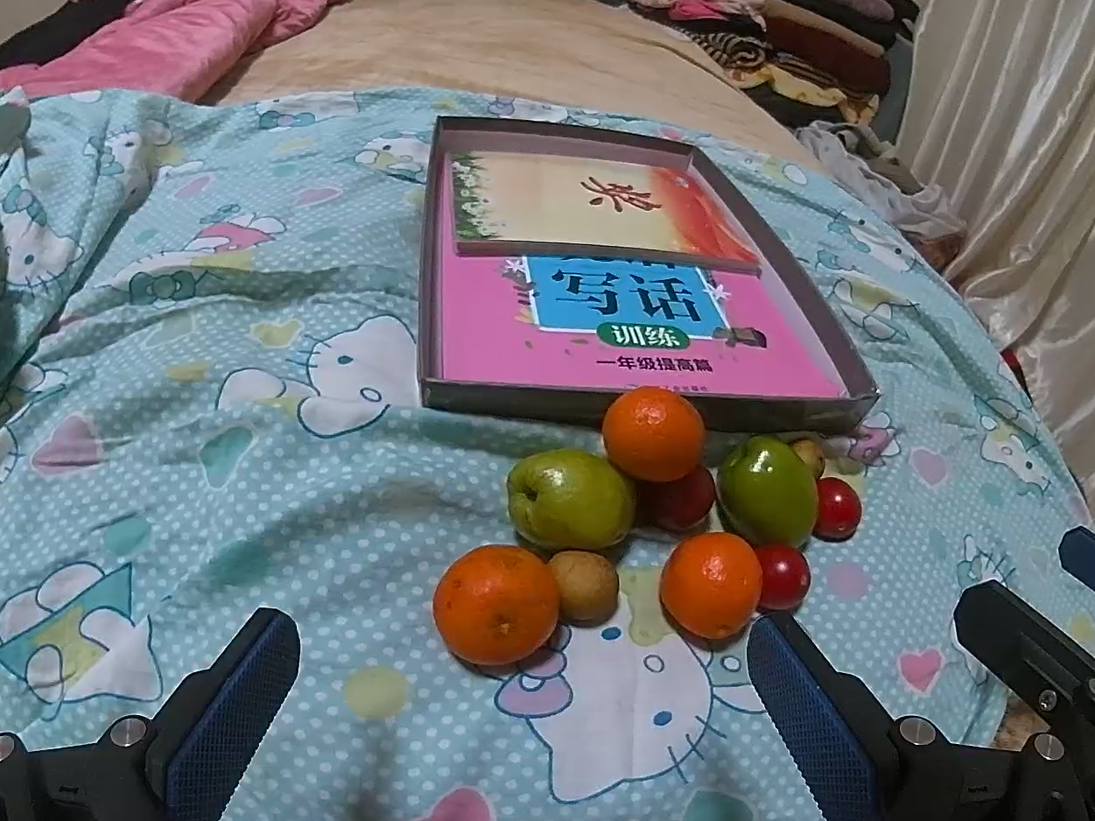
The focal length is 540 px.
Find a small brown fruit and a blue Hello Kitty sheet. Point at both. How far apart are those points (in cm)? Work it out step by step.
Small brown fruit: at (585, 578), depth: about 18.4 cm
Blue Hello Kitty sheet: at (167, 424), depth: about 19.9 cm
Difference across the image: about 18.7 cm
Depth difference = 19.9 - 18.4 = 1.5 cm
Distance = sqrt(difference across the image^2 + depth difference^2) = sqrt(18.7^2 + 1.5^2) = 18.8 cm
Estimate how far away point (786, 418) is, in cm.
23.2
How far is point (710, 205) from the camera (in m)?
0.368
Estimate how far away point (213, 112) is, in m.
0.348
